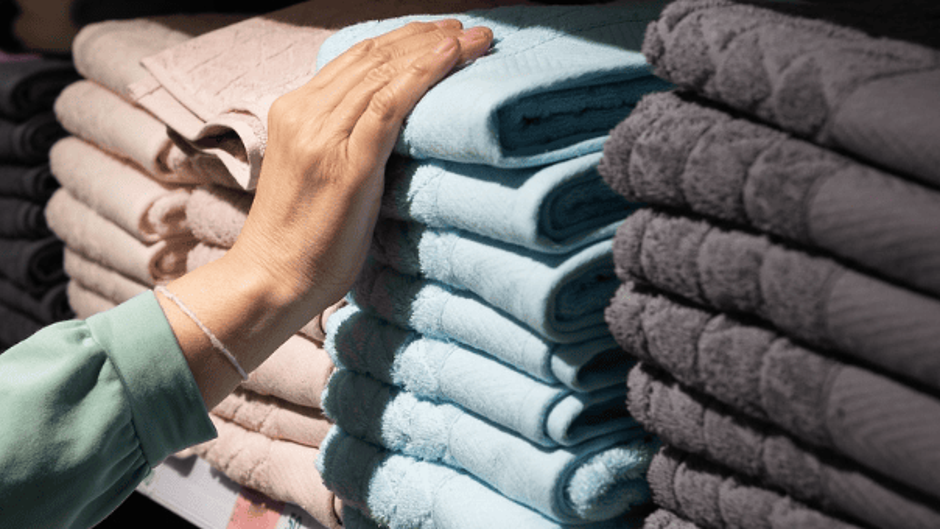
Relative to the camera, the surface at [402, 178] sits at a depth of 26.8 inches.
The silver bracelet at [204, 330] sits 27.1 inches from the camera.
Seen from the camera, the light blue towel at [477, 381] lies at a depth of 26.0 inches.
The range from the camera to the beige towel at [133, 136] is 37.4 inches.
The estimated depth of the dark gray towel at [817, 203] from the camera is 19.7 inches.
The surface at [923, 192] lies at roughly 19.0 inches from the camera.
